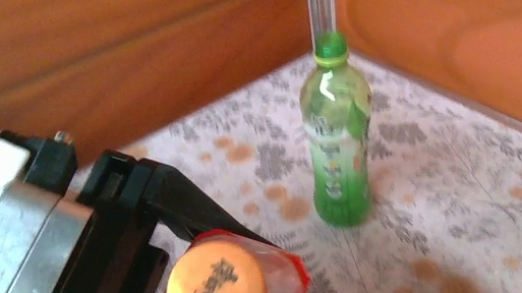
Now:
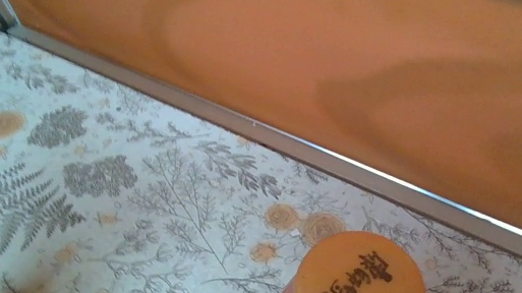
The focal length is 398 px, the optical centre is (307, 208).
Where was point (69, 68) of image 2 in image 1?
[376, 68]
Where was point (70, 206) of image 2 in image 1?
[384, 145]
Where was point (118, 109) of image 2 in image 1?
[410, 96]
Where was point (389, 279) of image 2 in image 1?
moved
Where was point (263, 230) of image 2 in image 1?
[518, 180]
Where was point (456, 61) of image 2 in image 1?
out of view
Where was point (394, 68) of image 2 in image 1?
out of view
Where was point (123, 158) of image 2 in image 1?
[416, 124]
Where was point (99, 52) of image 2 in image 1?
[391, 61]
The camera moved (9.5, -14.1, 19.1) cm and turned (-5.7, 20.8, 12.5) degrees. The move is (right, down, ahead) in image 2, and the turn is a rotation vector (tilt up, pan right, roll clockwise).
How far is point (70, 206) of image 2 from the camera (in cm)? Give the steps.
Match in image 1: (384, 145)
Lens distortion: small
With the camera's turn undone = (384, 145) rotated by (5.7, -20.8, -12.5) degrees = (219, 104)
Parallax in x = 219 - 70 = 149 px
Pixels from centre = 219 - 307 = -88 px
Depth = (focal length * move right - pixels from centre * move ahead) / parallax = (398 * 9.5 - (-88) * 19.1) / 149 = (3781 - (-1680.8)) / 149 = 5461.8 / 149 = 36.7 cm
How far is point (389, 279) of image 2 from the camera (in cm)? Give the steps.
Match in image 1: it moved, so can't triangulate
Depth ≈ 8.7 cm
